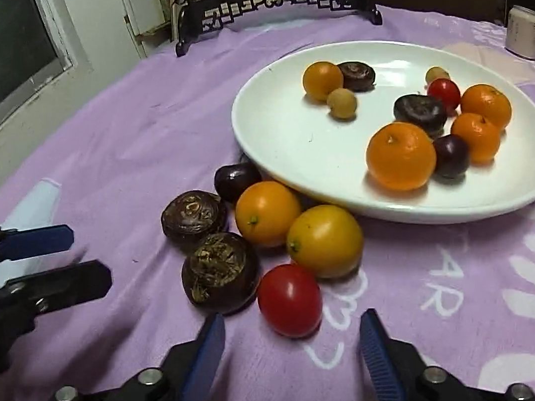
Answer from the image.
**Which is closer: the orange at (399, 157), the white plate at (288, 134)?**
orange

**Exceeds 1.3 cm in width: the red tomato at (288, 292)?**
Yes.

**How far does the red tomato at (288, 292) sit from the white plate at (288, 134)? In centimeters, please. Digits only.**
14.4

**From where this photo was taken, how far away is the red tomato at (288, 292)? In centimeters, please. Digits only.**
13.1

